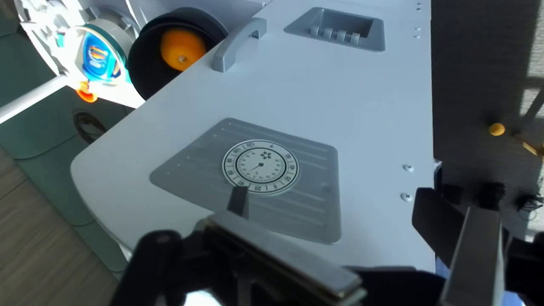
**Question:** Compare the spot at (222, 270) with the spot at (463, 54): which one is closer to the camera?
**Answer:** The spot at (222, 270).

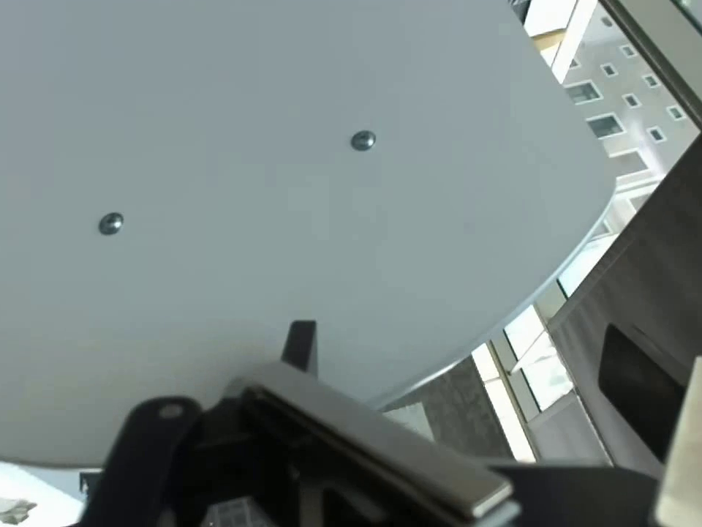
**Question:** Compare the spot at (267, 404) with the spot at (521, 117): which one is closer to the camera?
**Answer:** The spot at (267, 404).

